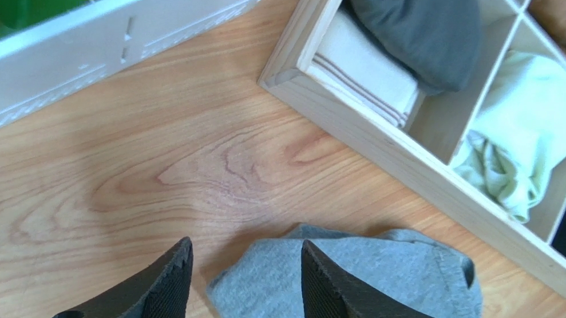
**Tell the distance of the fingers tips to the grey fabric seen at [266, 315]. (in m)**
Around 0.081 metres to the grey fabric seen at [266, 315].

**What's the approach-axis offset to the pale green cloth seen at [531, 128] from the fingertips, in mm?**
Approx. 102 millimetres.

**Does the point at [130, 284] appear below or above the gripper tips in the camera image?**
In the camera image, the point at [130, 284] is below the gripper tips.

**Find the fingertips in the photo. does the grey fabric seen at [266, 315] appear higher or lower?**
The grey fabric seen at [266, 315] is lower in the photo.

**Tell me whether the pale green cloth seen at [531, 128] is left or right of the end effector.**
Right!

